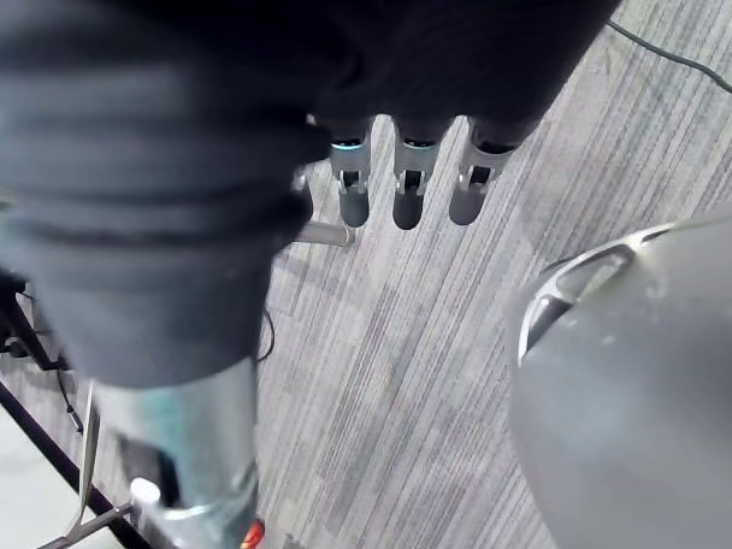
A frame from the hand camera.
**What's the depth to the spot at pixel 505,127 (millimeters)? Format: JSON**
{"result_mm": 97}

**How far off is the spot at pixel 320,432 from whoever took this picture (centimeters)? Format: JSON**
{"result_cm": 73.4}

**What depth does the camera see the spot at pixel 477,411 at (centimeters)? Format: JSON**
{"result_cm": 61.3}

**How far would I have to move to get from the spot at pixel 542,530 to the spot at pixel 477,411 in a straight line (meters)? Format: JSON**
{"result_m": 0.211}

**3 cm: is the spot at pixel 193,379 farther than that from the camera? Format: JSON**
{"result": true}

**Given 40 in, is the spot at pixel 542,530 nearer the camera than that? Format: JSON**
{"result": true}

